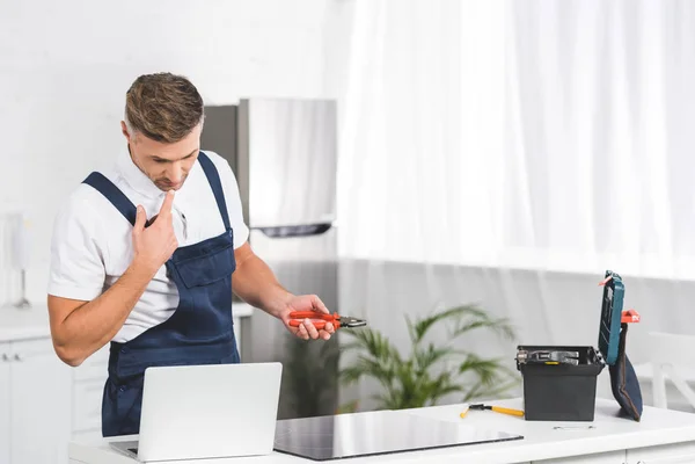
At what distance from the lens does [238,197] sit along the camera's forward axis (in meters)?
2.95

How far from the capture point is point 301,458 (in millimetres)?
2232

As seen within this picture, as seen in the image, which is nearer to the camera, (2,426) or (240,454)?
(240,454)

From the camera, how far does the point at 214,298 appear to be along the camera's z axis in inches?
107

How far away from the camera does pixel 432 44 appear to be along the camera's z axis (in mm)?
5219

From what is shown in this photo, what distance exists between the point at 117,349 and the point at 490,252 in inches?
102

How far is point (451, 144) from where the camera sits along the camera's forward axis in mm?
5109

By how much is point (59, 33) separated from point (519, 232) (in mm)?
2278

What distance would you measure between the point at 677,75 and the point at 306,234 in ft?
6.14

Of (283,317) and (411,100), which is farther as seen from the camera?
(411,100)

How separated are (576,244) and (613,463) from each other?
206 centimetres

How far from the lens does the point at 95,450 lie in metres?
2.30

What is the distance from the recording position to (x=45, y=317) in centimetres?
448

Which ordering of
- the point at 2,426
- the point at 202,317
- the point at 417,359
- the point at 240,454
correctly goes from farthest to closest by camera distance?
the point at 417,359
the point at 2,426
the point at 202,317
the point at 240,454

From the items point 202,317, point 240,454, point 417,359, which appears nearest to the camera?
point 240,454

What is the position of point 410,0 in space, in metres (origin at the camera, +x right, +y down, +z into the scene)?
(0.31, -1.13, 5.32)

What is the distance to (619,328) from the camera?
2.69 metres

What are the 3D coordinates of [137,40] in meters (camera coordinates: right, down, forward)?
(-1.01, -0.92, 5.25)

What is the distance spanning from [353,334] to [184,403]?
323 cm

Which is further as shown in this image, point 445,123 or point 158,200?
point 445,123

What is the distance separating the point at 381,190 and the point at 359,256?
0.39m

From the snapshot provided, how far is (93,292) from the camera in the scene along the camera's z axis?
2.51 metres

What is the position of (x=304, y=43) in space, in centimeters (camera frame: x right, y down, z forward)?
(-23, -102, 588)
